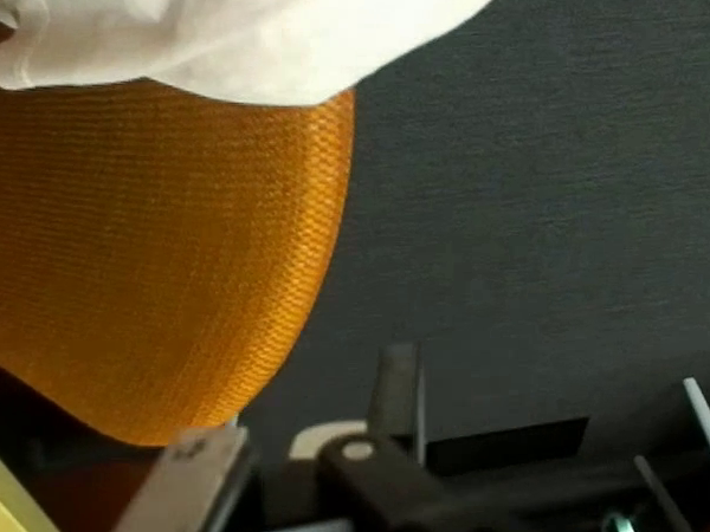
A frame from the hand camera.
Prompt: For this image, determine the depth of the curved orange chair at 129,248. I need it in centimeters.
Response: 42.2

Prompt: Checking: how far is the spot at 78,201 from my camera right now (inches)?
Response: 17.1

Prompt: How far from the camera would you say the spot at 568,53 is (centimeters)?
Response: 104.1

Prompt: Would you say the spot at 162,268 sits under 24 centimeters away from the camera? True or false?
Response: false

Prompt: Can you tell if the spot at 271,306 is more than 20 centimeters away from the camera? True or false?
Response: true

